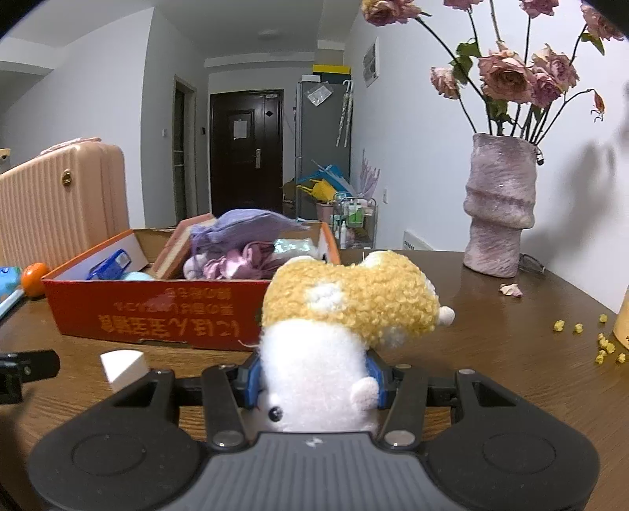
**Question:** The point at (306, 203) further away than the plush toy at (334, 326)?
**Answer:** Yes

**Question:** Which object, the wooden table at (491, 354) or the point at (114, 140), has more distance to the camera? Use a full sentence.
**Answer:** Of the wooden table at (491, 354) and the point at (114, 140), the more distant from the viewpoint is the point at (114, 140).

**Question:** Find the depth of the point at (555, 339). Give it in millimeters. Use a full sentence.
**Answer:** From the lens, the point at (555, 339) is about 259 mm away.

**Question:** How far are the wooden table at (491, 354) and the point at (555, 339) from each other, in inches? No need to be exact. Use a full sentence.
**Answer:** From the wooden table at (491, 354) to the point at (555, 339) it is 4 in.

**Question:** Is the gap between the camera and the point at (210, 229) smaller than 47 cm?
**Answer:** Yes

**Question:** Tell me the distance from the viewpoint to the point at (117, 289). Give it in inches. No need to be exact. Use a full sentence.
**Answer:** The camera is separated from the point at (117, 289) by 9 in.

